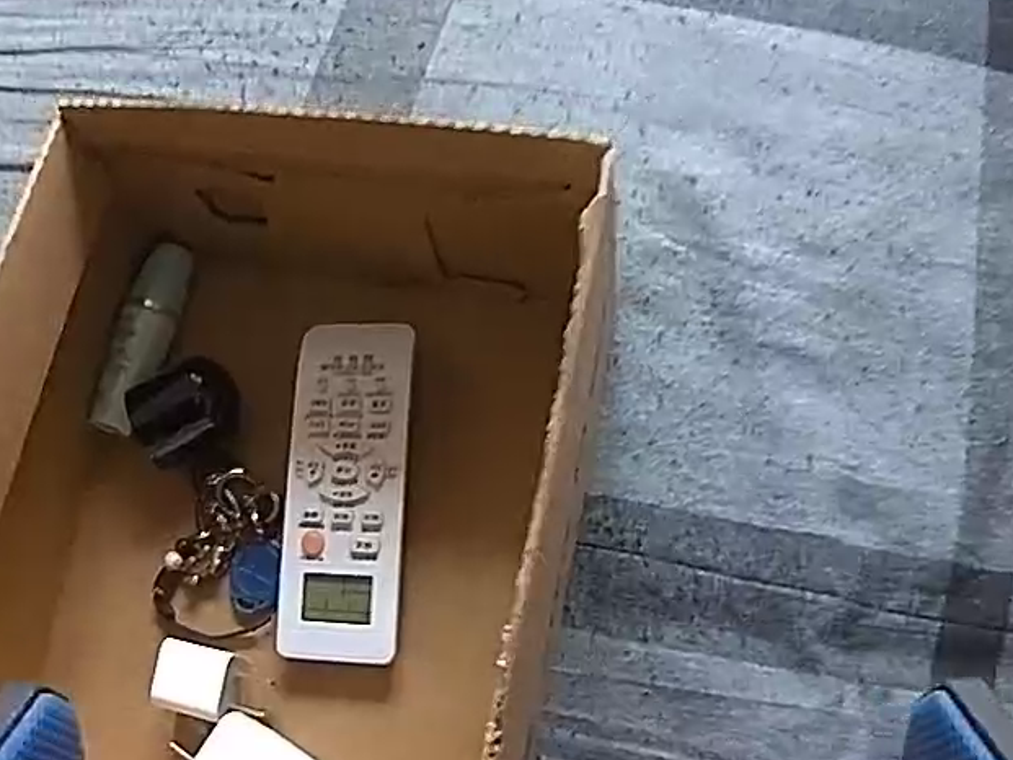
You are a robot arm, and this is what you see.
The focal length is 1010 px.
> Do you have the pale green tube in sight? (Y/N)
Y.
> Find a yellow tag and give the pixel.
I can't see the yellow tag here.
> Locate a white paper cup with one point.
No white paper cup in view, so I can't say.
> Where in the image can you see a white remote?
x=349, y=493
